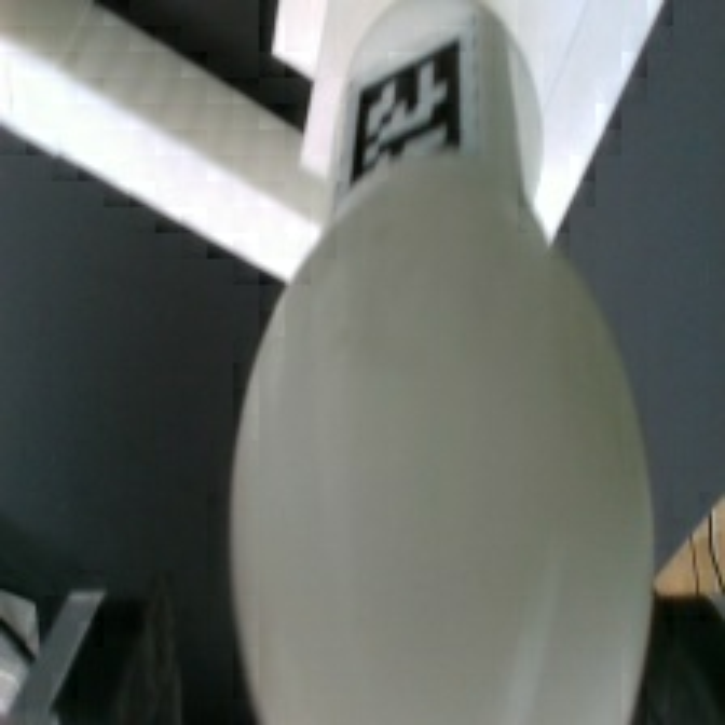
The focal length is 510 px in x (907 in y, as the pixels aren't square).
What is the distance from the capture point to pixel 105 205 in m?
0.230

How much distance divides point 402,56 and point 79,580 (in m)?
0.355

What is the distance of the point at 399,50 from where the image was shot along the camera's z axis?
102 mm

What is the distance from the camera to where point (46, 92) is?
173mm

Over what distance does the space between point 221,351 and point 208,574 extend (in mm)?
124

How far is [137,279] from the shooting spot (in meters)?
0.247

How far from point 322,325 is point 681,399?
25.6cm

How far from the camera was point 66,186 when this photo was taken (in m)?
0.226

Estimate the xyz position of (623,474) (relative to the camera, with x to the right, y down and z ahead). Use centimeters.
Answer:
(3.0, 0.8, 6.0)

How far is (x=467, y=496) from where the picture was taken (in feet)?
0.181

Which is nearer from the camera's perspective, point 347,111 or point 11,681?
point 347,111

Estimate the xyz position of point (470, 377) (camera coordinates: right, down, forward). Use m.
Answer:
(0.012, 0.001, 0.057)

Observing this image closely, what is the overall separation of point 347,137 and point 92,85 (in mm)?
120

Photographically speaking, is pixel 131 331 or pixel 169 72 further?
pixel 131 331

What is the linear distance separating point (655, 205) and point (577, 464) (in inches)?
7.48

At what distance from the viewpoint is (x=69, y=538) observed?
34.0 cm

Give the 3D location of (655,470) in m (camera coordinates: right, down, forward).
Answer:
(0.157, 0.035, 0.281)

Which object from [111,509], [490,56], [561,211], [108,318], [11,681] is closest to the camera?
[490,56]

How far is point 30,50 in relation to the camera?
0.554ft

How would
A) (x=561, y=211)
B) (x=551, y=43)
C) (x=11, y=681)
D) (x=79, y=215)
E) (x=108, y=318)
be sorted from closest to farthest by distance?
(x=551, y=43) < (x=561, y=211) < (x=79, y=215) < (x=108, y=318) < (x=11, y=681)

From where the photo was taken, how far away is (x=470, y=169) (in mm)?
77

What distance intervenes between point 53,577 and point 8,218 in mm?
183

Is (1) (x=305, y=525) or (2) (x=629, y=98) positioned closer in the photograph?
(1) (x=305, y=525)
